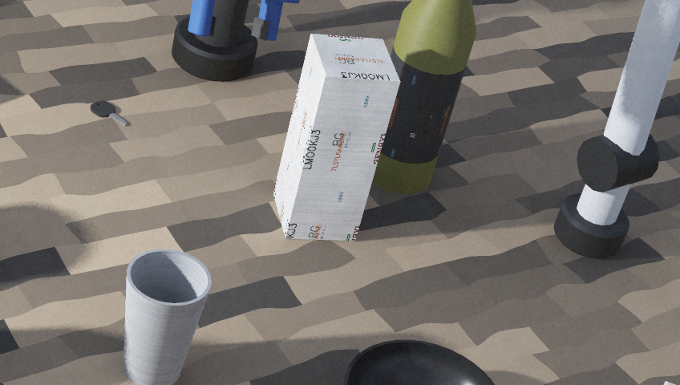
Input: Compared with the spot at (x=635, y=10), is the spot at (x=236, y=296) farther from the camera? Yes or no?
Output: No
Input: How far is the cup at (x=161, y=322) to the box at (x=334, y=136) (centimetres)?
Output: The cup at (x=161, y=322) and the box at (x=334, y=136) sit about 28 cm from each other.
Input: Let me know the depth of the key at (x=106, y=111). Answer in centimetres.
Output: The key at (x=106, y=111) appears at a camera distance of 154 cm.
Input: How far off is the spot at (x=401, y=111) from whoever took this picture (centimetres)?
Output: In this image, the depth of the spot at (x=401, y=111) is roughly 149 cm.
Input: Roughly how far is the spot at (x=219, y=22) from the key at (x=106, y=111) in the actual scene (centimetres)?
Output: The spot at (x=219, y=22) and the key at (x=106, y=111) sit about 16 cm from each other.
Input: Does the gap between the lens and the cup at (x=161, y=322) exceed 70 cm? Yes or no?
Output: Yes
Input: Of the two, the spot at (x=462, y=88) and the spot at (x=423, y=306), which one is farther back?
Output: Comparing the spot at (x=462, y=88) with the spot at (x=423, y=306), the object at greater depth is the spot at (x=462, y=88).
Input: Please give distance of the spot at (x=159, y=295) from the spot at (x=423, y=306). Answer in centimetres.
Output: Straight-line distance, the spot at (x=159, y=295) to the spot at (x=423, y=306): 28 cm.
